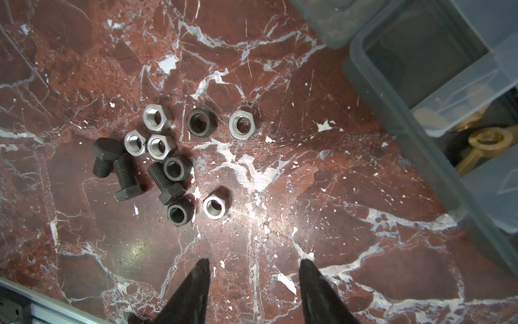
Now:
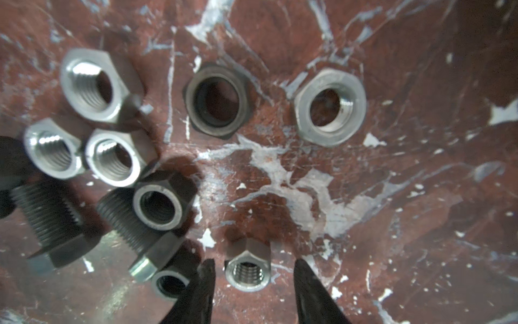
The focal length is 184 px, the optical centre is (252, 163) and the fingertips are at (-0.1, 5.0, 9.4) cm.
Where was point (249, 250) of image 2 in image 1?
[215, 194]
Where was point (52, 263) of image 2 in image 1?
[126, 193]
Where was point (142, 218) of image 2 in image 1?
[166, 174]
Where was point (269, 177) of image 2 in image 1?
[225, 158]
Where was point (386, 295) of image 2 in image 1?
[295, 231]
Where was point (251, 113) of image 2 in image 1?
[215, 128]
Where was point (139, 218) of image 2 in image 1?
[165, 174]
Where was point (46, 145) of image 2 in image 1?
[132, 141]
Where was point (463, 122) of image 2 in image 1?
[306, 130]
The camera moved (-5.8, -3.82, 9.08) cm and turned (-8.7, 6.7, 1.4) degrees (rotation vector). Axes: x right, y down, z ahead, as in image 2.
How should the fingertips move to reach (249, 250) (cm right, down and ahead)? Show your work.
Same point in image 1: (215, 194)
Lens distortion: small
Without the rotation = (215, 194) rotated by (8.7, -6.7, -1.4) degrees = (193, 167)
Disparity in y = 167 - 250 = -83 px
Pixels from centre = 167 - 163 = 4 px
Depth = (focal length * move down - pixels from centre * move ahead) / disparity = (184 * (-3.82) - 4 * 9.08) / (-83) = (-702.88 - 36.32) / (-83) = -739.2 / (-83) = 8.9 cm
Right of the camera ~ -0.1 cm
Down from the camera ~ 3.9 cm
Offset = (right, down, depth) - fingertips = (-0.1, 3.9, 8.9) - (-0.1, 5.0, 9.4) = (0.0, -1.1, -0.5) cm
Between the fingers? maybe
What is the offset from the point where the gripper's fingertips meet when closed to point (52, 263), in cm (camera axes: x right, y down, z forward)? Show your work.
Same point in image 1: (126, 193)
Lens distortion: small
Without the rotation = (126, 193) rotated by (8.7, -6.7, -1.4) degrees = (94, 170)
Disparity in y = 170 - 263 = -93 px
Pixels from centre = 170 - 163 = 7 px
Depth = (focal length * move down - pixels from centre * move ahead) / disparity = (184 * (-3.82) - 7 * 9.08) / (-93) = (-702.88 - 63.56) / (-93) = -766.44 / (-93) = 8.2 cm
Right of the camera ~ -9.0 cm
Down from the camera ~ 4.2 cm
Offset = (right, down, depth) - fingertips = (-9.0, 4.2, 8.2) - (-0.1, 5.0, 9.4) = (-8.9, -0.8, -1.2) cm
Between the fingers? no
